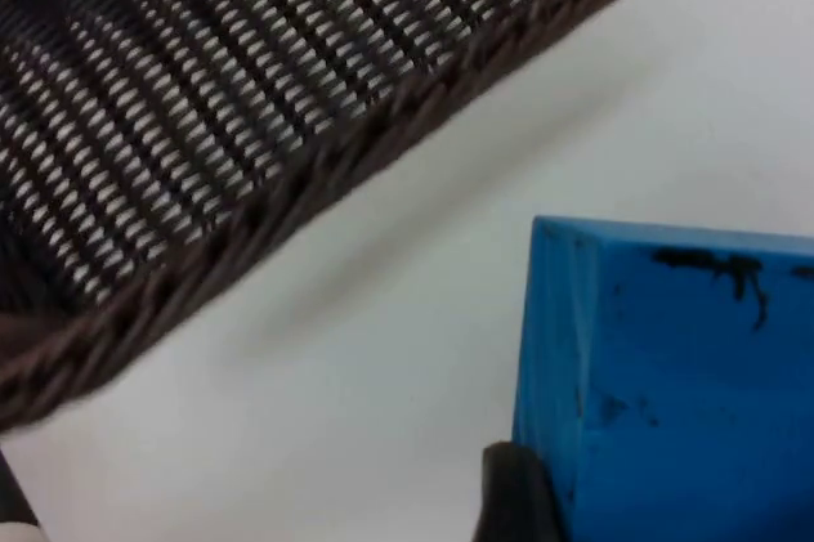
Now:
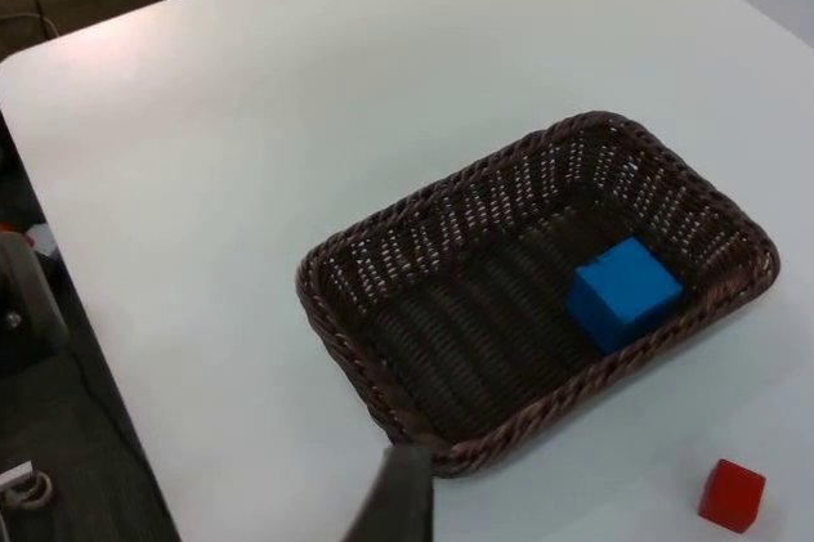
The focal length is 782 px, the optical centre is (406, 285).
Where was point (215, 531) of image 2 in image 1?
[94, 536]
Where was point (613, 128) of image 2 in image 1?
out of view
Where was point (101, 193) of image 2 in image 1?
out of view
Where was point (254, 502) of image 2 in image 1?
[139, 495]
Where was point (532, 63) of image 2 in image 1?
out of view
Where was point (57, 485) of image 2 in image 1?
out of view
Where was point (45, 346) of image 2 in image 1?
out of view
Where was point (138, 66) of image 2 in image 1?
out of view
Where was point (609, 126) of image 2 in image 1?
out of view
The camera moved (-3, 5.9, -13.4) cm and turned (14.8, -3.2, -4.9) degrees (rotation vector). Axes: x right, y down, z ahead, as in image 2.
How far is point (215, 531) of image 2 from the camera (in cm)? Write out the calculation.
Match in image 1: (94, 536)
Lens distortion: small
With the camera's turn undone = (94, 536) rotated by (-14.8, 3.2, 4.9) degrees = (78, 745)
Disparity in y = 745 - 531 = 214 px
Pixels from centre = 745 - 285 = 460 px
Depth = (focal length * move down - pixels from centre * move ahead) / disparity = (782 * 5.9 - 460 * (-13.4)) / 214 = (4613.8 - (-6164)) / 214 = 10777.8 / 214 = 50.4 cm
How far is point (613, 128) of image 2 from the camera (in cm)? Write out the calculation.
Match in image 1: out of view, so can't triangulate
Depth ≈ 60.4 cm
